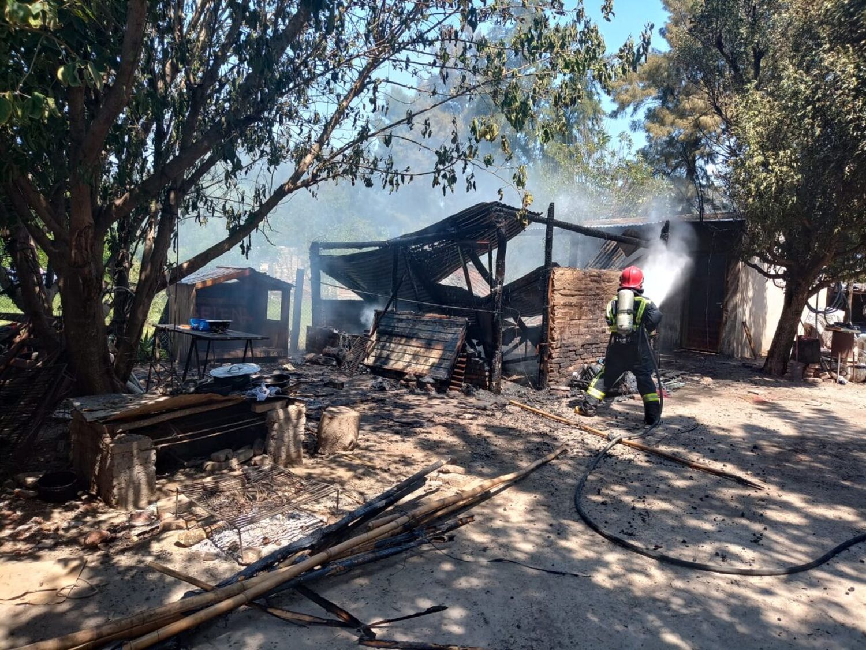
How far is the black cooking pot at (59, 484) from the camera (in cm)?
452.0
